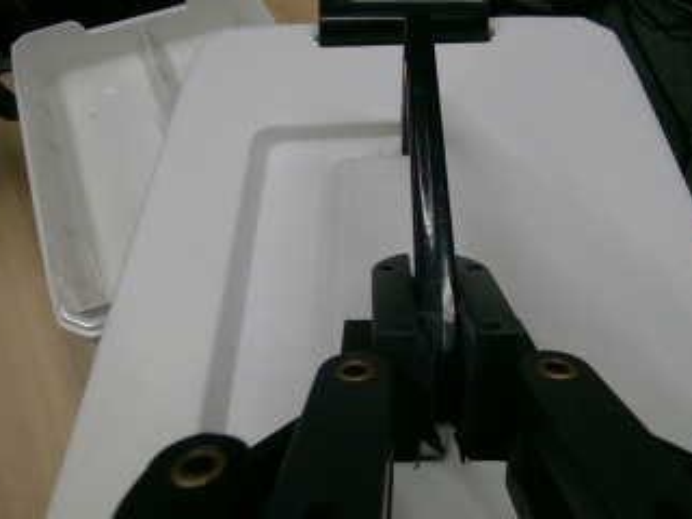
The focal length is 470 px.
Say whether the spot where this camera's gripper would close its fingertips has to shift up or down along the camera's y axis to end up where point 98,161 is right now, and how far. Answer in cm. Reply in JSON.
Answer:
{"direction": "up", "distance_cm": 8.5}

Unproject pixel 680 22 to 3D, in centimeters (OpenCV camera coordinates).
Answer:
(103.0, -73.2, 135.6)

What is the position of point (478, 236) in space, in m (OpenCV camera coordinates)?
(0.045, -0.008, 0.154)

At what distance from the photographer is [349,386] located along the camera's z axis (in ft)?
0.22

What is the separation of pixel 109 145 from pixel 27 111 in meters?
0.06

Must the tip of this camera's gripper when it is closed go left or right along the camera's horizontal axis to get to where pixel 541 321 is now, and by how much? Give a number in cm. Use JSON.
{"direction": "right", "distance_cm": 3.7}

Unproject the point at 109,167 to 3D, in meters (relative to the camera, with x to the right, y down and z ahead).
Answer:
(-0.182, -0.071, 0.379)

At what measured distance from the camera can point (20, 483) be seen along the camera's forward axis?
33.8 cm

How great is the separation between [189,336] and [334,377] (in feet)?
0.26

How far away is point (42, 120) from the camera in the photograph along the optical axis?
0.37 meters

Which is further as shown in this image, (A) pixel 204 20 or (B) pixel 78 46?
(A) pixel 204 20

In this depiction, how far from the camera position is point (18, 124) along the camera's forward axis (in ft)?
1.63

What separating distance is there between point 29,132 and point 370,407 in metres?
0.37

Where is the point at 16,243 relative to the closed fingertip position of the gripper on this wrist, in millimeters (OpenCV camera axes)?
(-303, -23, 318)

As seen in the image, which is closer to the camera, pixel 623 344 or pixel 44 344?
pixel 623 344

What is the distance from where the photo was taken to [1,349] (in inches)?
15.14

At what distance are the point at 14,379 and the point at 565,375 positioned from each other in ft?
1.39

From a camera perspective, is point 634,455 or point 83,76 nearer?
point 634,455

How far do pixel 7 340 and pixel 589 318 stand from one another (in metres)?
0.42

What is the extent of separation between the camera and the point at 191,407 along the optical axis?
11.8 centimetres

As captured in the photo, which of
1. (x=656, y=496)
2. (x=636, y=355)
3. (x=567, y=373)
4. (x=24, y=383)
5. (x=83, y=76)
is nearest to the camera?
(x=656, y=496)

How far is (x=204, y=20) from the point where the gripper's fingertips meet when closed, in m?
0.42

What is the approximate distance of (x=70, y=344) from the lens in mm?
382

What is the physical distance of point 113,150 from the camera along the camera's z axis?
38.8 centimetres

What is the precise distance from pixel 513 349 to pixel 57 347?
40.2 cm

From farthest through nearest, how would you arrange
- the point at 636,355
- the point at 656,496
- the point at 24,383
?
the point at 24,383 → the point at 636,355 → the point at 656,496

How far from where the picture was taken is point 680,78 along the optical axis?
125.6cm
